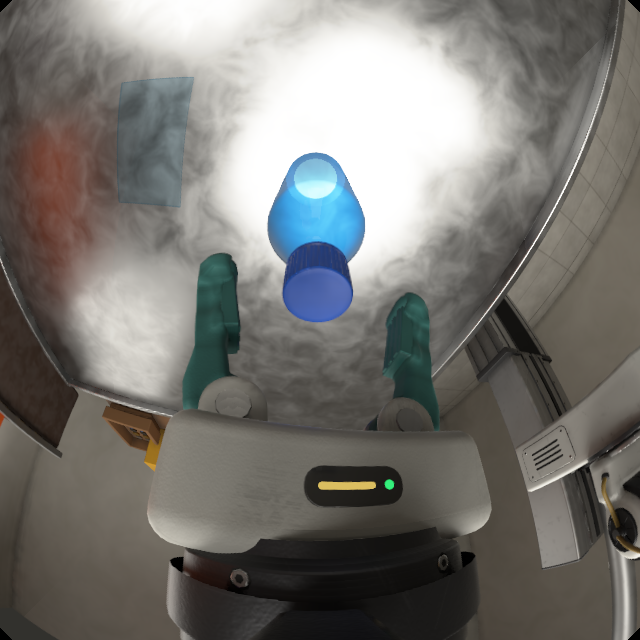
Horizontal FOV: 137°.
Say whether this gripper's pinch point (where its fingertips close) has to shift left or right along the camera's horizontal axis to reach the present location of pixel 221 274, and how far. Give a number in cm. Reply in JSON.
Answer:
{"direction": "left", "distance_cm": 3.7}

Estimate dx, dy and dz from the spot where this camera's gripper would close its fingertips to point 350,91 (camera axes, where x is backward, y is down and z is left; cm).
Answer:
(-10.1, -24.5, -3.6)

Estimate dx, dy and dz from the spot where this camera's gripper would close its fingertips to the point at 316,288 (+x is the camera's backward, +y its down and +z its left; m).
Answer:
(0.000, -0.001, 0.001)

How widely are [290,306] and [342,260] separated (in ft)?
0.112

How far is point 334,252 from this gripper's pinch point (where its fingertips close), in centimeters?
2.2

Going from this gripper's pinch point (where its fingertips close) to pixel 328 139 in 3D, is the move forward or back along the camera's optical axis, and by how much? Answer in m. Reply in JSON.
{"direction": "forward", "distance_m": 0.143}

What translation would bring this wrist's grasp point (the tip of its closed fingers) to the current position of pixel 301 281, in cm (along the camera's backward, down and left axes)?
(0.3, -0.4, 0.7)

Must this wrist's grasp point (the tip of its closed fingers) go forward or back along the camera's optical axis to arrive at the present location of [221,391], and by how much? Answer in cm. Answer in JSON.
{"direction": "back", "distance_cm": 5.8}

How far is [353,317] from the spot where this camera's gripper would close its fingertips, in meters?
0.346

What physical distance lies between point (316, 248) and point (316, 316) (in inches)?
1.34

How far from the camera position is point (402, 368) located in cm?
9.7

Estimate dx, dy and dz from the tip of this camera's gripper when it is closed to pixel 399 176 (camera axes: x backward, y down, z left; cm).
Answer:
(-17.4, -16.9, -10.2)

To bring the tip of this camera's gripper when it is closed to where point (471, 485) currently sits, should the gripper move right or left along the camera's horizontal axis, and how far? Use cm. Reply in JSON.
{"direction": "right", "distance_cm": 3.5}

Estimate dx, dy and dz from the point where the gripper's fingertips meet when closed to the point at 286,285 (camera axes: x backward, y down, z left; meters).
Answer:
(0.001, -0.002, 0.014)

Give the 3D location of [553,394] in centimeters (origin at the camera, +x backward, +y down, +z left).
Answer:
(-41.5, 16.4, -51.5)

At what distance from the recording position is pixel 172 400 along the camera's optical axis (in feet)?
2.220

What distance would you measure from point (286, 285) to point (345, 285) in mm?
27

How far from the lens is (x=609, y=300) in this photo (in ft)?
3.394

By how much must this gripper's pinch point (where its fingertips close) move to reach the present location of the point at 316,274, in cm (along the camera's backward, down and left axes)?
(0.5, -0.6, 0.0)

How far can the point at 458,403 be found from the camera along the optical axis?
2.501 meters
